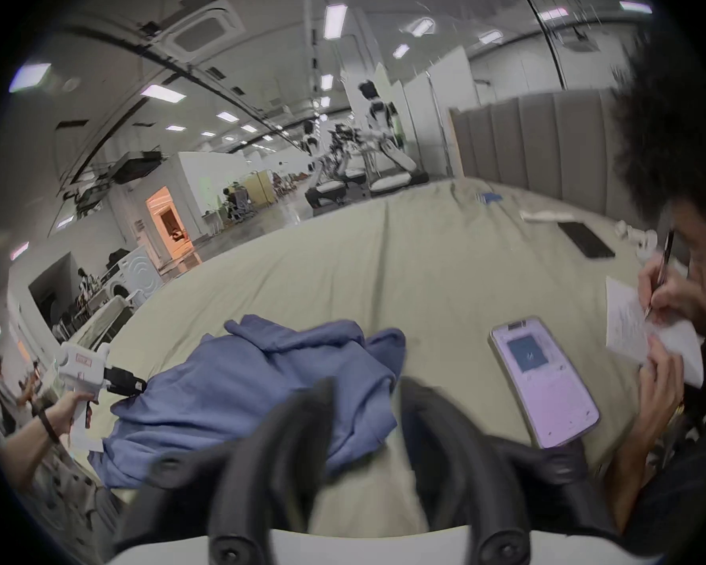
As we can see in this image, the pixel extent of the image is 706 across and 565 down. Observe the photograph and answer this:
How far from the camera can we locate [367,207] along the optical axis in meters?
0.94

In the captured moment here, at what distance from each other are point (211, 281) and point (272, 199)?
24.621 feet

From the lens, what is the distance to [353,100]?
469.5cm

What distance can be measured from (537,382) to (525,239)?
336 millimetres

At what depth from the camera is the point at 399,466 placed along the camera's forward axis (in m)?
0.15

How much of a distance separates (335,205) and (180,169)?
18.872ft

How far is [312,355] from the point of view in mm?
250

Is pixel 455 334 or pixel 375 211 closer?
pixel 455 334

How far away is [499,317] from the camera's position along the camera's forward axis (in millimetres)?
247

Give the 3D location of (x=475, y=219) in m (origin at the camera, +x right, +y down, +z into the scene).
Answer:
(0.314, -0.165, 0.512)

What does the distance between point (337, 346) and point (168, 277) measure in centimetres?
583.9

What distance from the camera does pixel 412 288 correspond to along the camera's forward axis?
35.5 cm

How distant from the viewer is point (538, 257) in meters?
0.31

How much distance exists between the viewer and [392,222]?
0.66 metres

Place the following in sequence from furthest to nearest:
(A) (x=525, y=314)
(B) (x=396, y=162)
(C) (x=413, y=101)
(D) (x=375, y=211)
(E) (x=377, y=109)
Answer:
(C) (x=413, y=101) > (B) (x=396, y=162) > (E) (x=377, y=109) > (D) (x=375, y=211) > (A) (x=525, y=314)

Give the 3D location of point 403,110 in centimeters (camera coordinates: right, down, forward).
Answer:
(93.8, -334.1, 347.8)

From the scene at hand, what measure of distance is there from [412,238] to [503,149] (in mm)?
578

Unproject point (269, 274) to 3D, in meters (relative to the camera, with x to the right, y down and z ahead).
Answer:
(-0.227, -0.021, 0.589)

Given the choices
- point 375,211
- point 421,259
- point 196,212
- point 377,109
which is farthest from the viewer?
point 196,212

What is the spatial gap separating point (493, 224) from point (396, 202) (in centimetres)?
47.5

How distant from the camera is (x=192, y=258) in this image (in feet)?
15.74

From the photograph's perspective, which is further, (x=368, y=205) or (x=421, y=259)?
(x=368, y=205)

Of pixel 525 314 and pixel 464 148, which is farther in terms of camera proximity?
pixel 464 148
